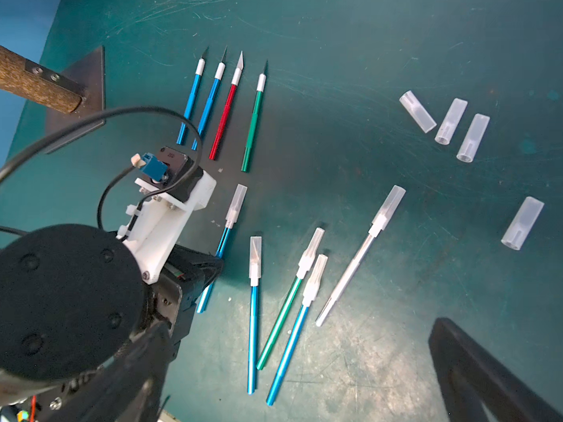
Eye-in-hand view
Of the spot at x=442, y=255 and the spot at x=36, y=177, the camera is farther from the spot at x=36, y=177.
Of the spot at x=18, y=149 and the spot at x=486, y=55, the camera is farther from the spot at x=18, y=149.
Of the spot at x=118, y=73 and the spot at x=401, y=285, the camera is farther from the spot at x=118, y=73.
